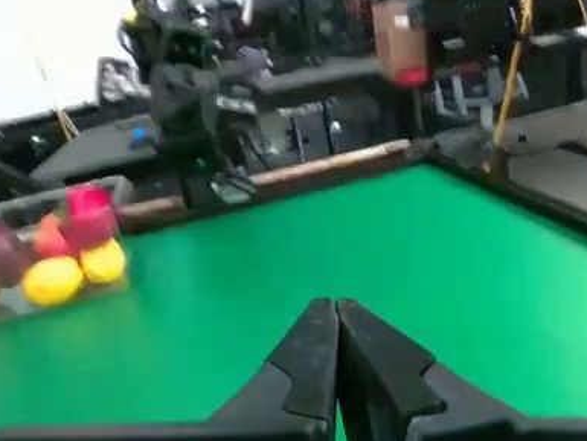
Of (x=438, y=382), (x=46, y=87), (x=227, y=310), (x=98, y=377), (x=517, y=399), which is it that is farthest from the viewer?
(x=46, y=87)

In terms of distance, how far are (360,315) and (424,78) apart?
258.5 centimetres

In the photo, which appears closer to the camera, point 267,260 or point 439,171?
point 267,260

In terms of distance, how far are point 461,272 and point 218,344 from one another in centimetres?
24.0

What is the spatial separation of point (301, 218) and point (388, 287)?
24.1 centimetres

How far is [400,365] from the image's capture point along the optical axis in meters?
0.07

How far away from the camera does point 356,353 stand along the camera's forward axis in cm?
8.1

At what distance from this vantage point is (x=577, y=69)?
3799mm

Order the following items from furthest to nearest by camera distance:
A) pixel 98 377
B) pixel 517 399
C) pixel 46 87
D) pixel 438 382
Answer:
pixel 46 87 → pixel 98 377 → pixel 517 399 → pixel 438 382

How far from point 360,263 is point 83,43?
305.1 cm

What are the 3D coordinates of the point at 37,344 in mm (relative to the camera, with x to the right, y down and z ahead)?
(-260, 125, 495)

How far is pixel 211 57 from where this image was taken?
1.977ft

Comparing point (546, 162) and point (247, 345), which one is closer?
point (247, 345)

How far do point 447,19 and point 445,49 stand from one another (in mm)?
139

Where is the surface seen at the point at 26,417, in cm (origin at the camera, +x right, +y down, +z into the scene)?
(-21.3, 15.7, 38.8)

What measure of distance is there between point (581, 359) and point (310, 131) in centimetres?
272.2

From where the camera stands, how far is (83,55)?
3.04m

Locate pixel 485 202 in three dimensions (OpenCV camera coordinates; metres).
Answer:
(0.242, -0.023, 0.624)

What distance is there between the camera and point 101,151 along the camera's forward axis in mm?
1145

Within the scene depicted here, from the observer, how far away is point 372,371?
7.2 cm

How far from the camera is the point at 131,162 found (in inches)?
40.39

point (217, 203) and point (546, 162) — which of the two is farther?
point (546, 162)

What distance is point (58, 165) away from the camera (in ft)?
3.61
